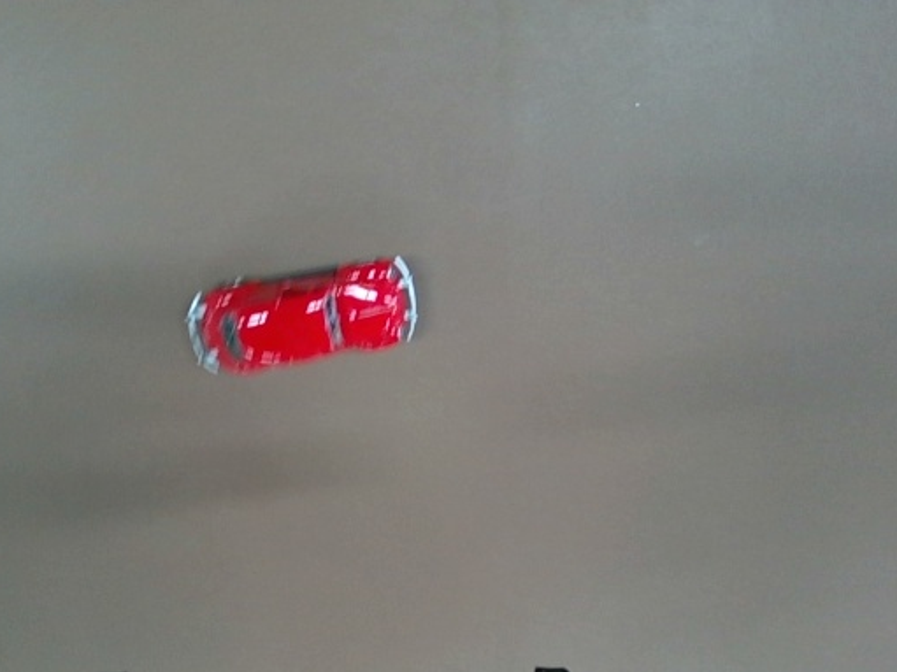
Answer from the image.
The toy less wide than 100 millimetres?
Yes
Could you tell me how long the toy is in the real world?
123 millimetres
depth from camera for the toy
343 millimetres
